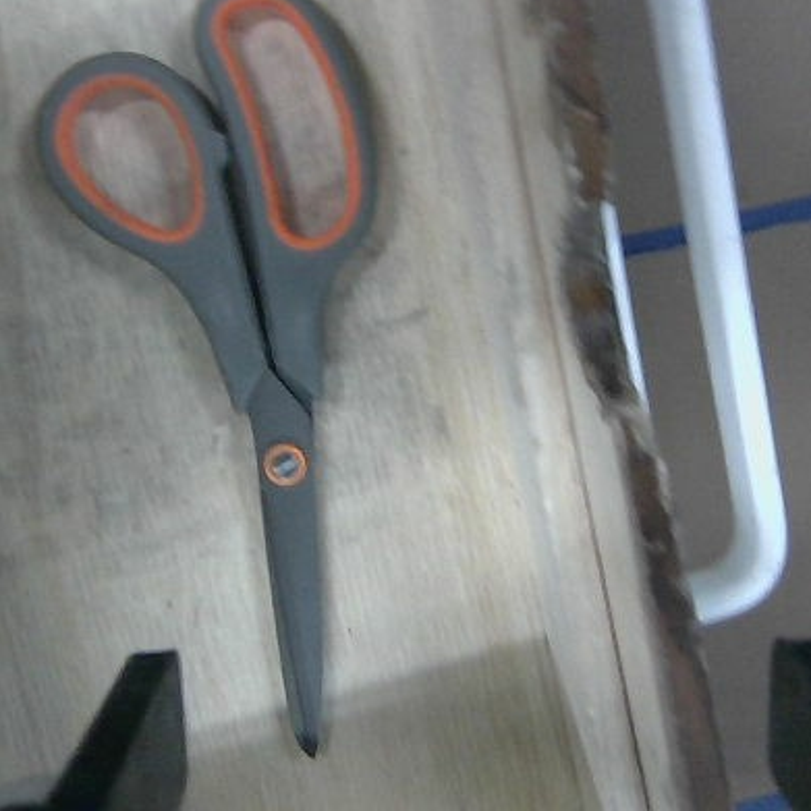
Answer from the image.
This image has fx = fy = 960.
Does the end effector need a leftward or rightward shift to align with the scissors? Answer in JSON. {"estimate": "left"}
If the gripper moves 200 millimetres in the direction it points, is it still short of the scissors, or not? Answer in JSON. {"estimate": false}
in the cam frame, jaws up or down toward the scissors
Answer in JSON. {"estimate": "up"}
